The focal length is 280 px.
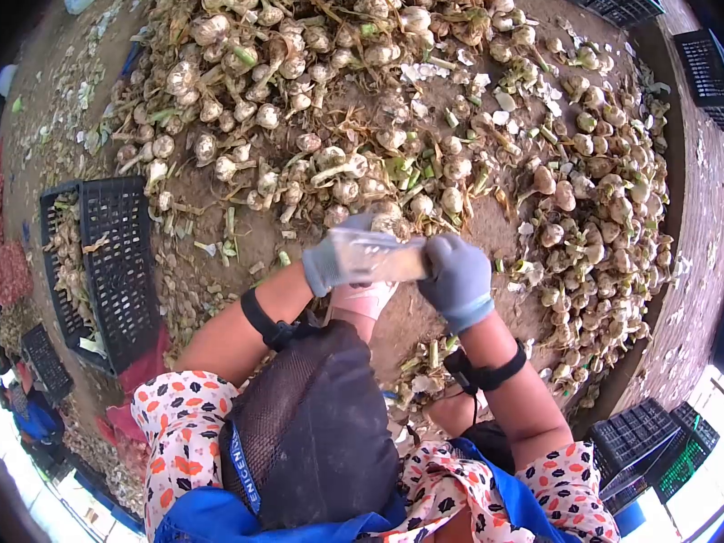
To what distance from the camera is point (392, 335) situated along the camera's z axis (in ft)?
1.937

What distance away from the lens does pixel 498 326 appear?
0.315 meters

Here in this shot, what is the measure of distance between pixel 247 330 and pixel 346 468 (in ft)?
0.664

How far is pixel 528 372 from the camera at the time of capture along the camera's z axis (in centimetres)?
29.5

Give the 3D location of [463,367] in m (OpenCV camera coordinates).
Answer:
(0.142, 0.136, 0.357)

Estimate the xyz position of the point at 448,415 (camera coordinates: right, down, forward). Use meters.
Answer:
(0.204, 0.347, 0.582)

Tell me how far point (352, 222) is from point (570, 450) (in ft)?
1.201

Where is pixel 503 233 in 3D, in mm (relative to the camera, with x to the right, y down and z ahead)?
(287, -78, 514)

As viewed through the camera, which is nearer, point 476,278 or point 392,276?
point 392,276

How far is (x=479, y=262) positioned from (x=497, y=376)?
0.485ft

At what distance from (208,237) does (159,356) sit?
0.393m

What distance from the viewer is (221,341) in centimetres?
27.7

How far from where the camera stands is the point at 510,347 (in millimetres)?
307

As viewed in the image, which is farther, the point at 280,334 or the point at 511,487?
the point at 280,334

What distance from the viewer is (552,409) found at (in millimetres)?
267

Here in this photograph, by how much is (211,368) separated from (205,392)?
0.054 metres

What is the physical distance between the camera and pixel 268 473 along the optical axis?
0.115 metres

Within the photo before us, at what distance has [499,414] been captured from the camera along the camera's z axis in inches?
11.90

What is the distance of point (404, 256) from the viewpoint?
0.967 feet

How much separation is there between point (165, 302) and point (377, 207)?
0.596 metres
